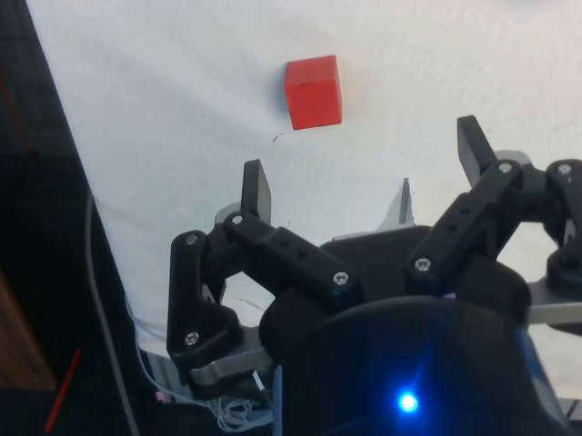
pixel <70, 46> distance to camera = 56.1 centimetres
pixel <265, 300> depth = 79.0 centimetres
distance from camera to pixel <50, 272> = 127.8 centimetres
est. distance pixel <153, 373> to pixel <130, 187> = 40.9 centimetres
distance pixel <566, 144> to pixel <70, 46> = 52.5 centimetres
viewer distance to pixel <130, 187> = 67.6 centimetres
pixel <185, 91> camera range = 58.4 centimetres
